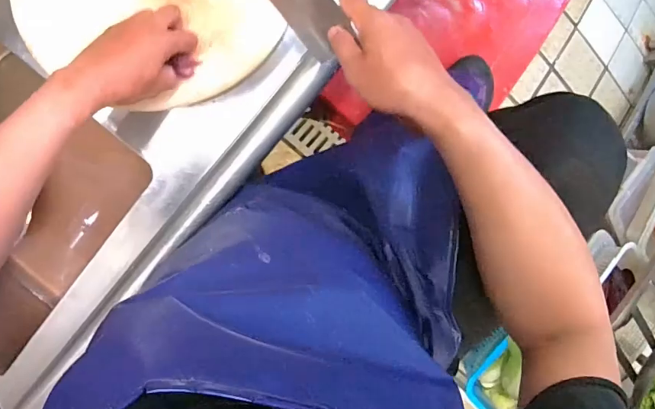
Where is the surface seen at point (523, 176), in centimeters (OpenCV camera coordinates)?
(16.0, -2.0, 35.4)

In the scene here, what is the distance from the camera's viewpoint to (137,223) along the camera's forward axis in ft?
2.065

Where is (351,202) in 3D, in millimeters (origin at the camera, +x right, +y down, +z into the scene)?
(28, -2, 540)

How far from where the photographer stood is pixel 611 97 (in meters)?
1.521

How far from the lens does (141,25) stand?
1.390 ft

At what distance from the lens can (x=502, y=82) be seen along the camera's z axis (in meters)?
0.891

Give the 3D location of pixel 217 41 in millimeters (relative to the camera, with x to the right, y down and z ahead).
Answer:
(-119, -186, 504)

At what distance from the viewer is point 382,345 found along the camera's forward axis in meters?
0.322

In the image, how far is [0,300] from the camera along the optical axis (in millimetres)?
787

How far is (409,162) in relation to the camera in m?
0.511

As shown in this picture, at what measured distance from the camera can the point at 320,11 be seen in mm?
436

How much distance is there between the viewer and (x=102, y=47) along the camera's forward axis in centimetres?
39.3
